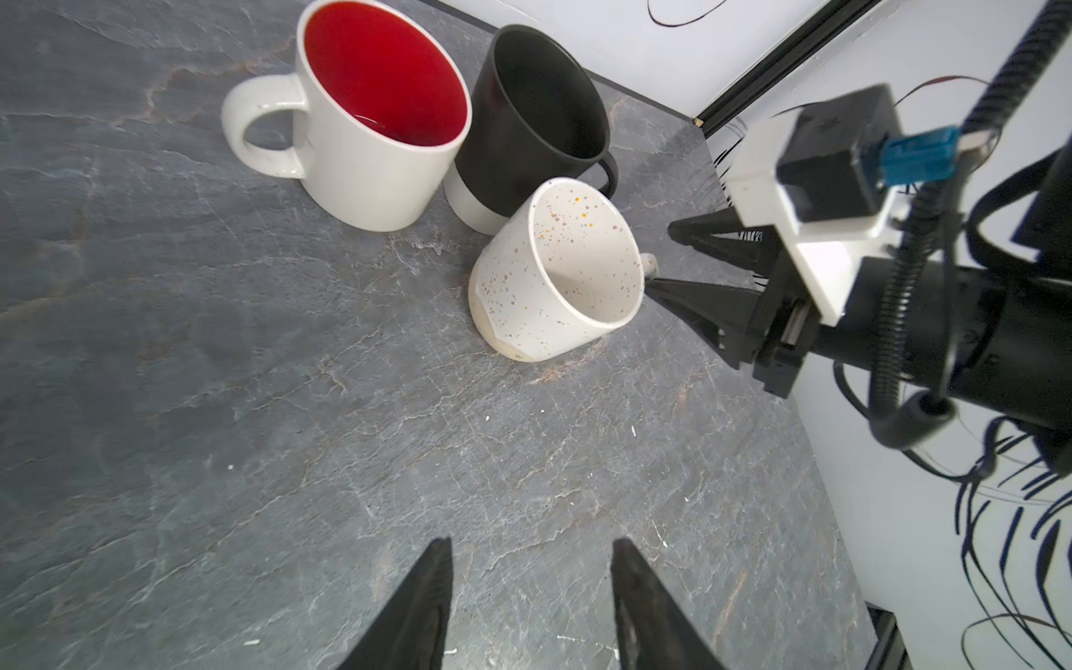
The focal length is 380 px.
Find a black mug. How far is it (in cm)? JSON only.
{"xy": [504, 154], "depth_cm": 22.6}
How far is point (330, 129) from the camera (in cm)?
17.8
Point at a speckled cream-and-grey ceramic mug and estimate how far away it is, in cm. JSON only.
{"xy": [556, 257], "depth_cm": 28.0}
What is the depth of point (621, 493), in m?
0.302
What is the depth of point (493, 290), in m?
0.231
